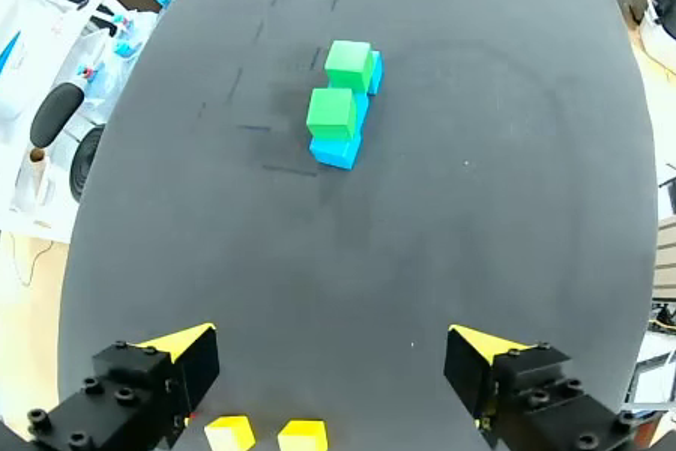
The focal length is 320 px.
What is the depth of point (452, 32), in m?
0.267
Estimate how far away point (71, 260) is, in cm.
32.5
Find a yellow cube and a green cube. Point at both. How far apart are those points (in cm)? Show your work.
Yellow cube: at (230, 436), depth: about 20.6 cm
Green cube: at (331, 121), depth: about 21.0 cm
Difference in the image plane: about 26.2 cm
Depth difference = 21.0 - 20.6 = 0.4 cm
Straight-line distance = sqrt(difference in the image plane^2 + depth difference^2) = sqrt(26.2^2 + 0.4^2) = 26.2 cm
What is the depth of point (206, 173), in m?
0.295
